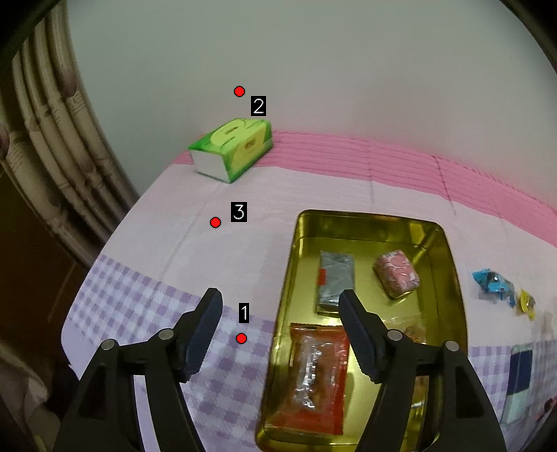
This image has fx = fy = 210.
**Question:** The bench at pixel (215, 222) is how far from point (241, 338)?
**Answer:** 16.8 cm.

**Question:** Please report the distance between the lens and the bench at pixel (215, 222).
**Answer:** 29.8 cm.

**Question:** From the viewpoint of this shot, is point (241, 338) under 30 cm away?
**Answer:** Yes.

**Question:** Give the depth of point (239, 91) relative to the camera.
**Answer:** 39.8 cm.

